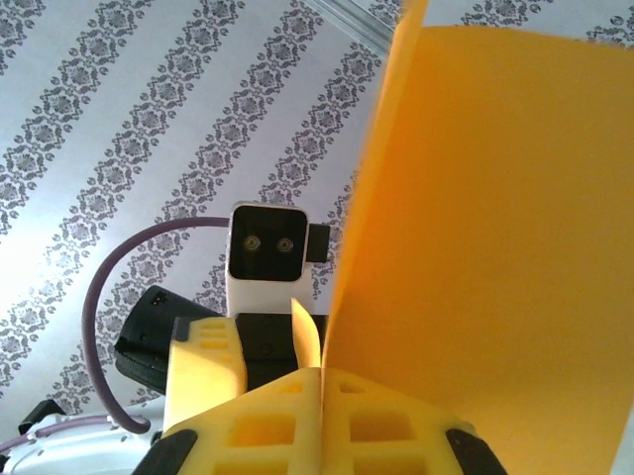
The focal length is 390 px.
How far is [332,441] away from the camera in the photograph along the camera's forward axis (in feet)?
0.201

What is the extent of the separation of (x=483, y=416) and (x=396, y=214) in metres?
0.078

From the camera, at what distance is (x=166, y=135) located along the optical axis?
0.704 meters

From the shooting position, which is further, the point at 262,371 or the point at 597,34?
the point at 597,34

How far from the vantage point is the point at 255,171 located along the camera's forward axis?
736mm

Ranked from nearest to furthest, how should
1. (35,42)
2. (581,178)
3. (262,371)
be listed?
(581,178), (262,371), (35,42)

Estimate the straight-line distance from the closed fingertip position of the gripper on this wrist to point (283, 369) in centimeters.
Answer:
11.9

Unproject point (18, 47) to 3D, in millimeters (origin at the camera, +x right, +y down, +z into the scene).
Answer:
(-522, -339, 674)

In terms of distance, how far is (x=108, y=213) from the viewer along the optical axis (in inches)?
27.20

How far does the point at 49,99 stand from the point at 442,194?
0.787 metres

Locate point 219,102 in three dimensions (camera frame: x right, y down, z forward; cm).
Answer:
(-18.1, -25.8, 71.9)

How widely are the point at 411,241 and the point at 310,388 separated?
6.5cm

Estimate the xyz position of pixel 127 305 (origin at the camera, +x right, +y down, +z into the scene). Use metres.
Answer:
(-0.338, 0.113, 0.691)

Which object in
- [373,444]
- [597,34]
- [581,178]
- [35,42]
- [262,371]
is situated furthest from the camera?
[35,42]

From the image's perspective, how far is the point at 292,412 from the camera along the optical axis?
7.0cm

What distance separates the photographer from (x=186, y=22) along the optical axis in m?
0.706

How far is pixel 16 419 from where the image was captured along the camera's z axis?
26.97 inches

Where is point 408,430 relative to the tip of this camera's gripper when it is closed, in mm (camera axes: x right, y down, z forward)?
(15, -3, -26)

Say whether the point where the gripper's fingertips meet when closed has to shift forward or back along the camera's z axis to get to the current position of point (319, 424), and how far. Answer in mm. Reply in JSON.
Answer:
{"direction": "back", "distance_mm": 27}

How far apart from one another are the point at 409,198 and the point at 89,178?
0.714 meters

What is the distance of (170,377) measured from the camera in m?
0.143

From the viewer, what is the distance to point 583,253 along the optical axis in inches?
5.03

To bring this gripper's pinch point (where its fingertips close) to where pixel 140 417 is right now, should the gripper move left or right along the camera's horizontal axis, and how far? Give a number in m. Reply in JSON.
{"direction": "left", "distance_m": 0.152}

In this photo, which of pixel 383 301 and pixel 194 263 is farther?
pixel 194 263

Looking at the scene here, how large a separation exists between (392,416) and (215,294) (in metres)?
0.672

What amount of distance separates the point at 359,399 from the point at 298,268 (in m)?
0.152

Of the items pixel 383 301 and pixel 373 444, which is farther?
pixel 383 301
